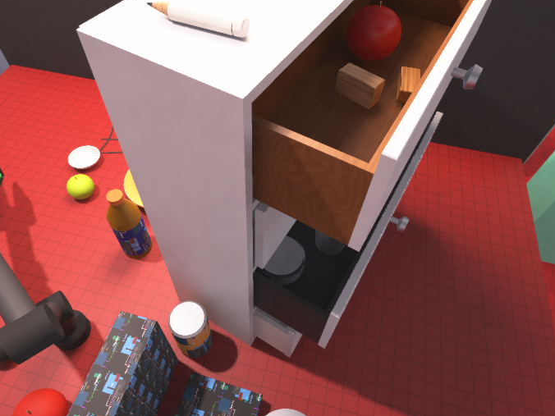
[request] please estimate depth for the marker at pixel x=204, y=17
[reply] The camera is 0.330 metres from the marker at pixel x=204, y=17.
[request] please estimate depth for the can at pixel x=285, y=262
[reply] The camera is 0.656 metres from the can at pixel x=285, y=262.
[request] please estimate depth for the bottle at pixel x=128, y=226
[reply] The camera is 0.765 metres from the bottle at pixel x=128, y=226.
[request] please estimate depth for the point at x=227, y=291
[reply] The camera is 0.610 metres from the point at x=227, y=291.
[request] please estimate depth for the point at x=166, y=32
[reply] The camera is 0.338 metres from the point at x=166, y=32.
[request] please estimate depth for the point at x=338, y=358
[reply] The camera is 0.761 metres from the point at x=338, y=358.
[request] is the point at x=333, y=79 more distant from the lens than the point at x=206, y=390
Answer yes or no.
[reply] No
[request] Work out which of the point at x=43, y=290 and the point at x=552, y=281 is closer to the camera.
[reply] I'd say the point at x=43, y=290.
